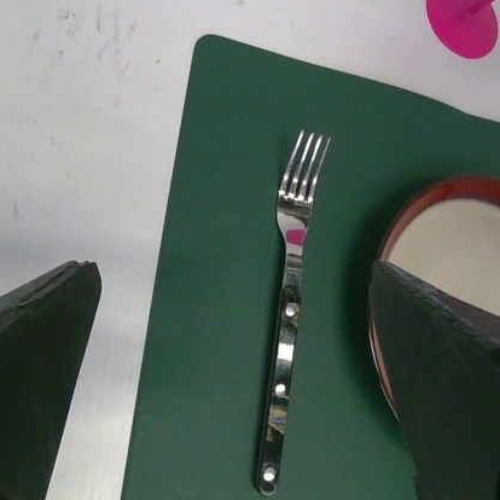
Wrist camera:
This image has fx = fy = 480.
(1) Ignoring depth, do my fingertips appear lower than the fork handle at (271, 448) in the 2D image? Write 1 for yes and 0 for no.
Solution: 0
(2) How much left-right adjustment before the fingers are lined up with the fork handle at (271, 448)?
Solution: right 0.9in
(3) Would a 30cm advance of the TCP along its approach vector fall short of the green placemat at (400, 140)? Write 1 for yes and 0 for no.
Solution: 0
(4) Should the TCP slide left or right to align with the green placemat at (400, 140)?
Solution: right
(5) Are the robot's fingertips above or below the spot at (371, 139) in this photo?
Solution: below
